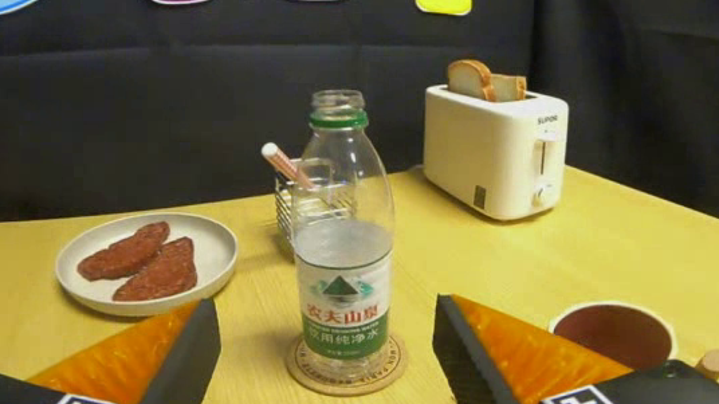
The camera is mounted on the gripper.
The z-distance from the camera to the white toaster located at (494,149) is 51.5 centimeters.
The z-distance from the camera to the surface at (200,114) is 59.7 centimeters.
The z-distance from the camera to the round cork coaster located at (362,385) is 28.5 centimeters.
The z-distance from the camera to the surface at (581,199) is 62.1 centimeters.
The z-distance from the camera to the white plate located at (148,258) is 42.6 centimeters.
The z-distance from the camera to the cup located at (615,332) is 22.8 centimeters.
